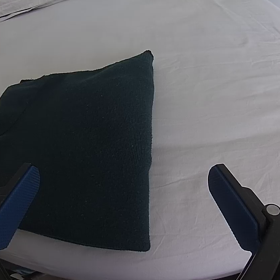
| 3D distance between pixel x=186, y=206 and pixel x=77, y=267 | 6.0 inches. |
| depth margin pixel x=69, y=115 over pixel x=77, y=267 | 2.8 inches. |
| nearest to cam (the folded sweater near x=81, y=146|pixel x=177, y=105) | The folded sweater near x=81, y=146. |
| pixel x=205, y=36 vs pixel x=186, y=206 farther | Pixel x=205, y=36. |
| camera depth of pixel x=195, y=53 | 16.9 inches. |
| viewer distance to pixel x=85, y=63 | 16.3 inches. |
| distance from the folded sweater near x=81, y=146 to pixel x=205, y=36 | 16.9 inches. |
